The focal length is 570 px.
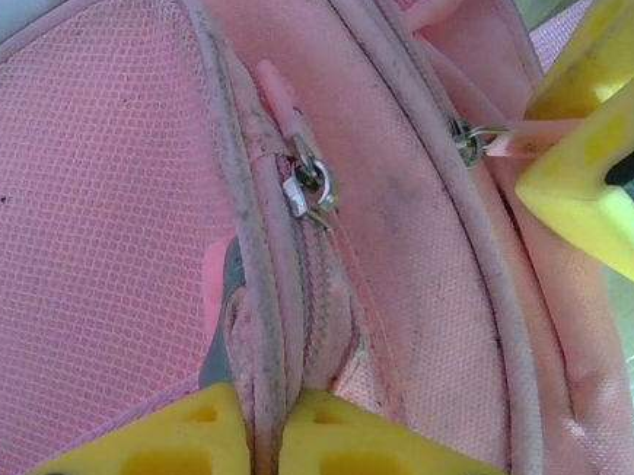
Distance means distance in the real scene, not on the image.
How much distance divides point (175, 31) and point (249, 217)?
0.187ft

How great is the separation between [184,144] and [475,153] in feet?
0.219

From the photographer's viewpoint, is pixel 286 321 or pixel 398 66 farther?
pixel 398 66

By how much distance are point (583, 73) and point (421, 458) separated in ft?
0.324

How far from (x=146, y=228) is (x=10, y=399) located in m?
0.055

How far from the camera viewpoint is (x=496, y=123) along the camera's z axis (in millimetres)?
145

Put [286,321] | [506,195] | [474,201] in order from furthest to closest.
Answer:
[506,195] > [474,201] > [286,321]

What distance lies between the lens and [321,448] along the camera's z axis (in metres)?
0.073

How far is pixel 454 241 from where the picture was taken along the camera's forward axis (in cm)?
11.9

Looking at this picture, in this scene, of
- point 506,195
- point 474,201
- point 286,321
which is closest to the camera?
point 286,321

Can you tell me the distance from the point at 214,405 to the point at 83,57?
0.093m

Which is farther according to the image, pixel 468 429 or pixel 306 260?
pixel 468 429

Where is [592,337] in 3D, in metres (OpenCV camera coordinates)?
(0.066, 0.024, 0.145)

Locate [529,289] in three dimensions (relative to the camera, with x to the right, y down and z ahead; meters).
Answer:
(0.051, 0.012, 0.146)

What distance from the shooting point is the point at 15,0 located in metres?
0.133

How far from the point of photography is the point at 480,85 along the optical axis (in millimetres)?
155

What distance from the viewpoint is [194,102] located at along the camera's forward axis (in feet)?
0.397

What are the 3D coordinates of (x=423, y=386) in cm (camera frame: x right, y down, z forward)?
(2.1, 3.0, 12.1)

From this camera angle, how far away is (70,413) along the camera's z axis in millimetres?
132

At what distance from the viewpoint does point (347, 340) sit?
0.100 metres

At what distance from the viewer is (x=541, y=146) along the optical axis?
0.135 meters

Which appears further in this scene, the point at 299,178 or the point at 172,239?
the point at 172,239

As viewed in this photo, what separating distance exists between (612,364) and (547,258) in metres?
0.030
